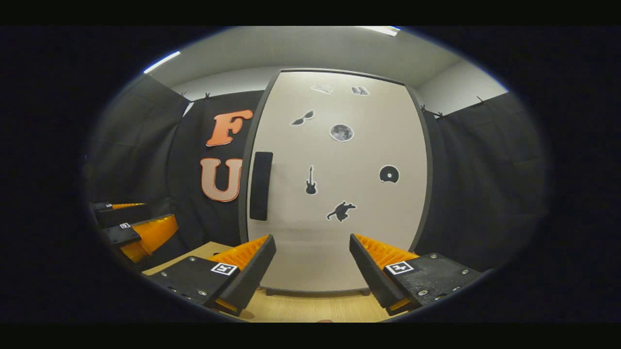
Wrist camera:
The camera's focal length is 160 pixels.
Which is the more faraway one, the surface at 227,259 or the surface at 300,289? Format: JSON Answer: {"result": "surface at 300,289"}
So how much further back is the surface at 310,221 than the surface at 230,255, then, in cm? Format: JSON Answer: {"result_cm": 16.8}
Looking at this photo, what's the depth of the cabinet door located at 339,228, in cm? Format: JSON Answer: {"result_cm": 26.0}
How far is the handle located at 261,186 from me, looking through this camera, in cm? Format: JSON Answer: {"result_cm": 25.6}
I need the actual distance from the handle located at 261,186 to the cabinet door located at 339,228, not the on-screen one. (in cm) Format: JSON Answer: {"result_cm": 16.1}
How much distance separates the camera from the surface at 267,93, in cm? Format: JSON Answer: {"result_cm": 29.7}
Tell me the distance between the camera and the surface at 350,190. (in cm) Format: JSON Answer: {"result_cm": 26.7}
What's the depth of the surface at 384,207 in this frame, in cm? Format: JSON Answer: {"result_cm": 26.1}
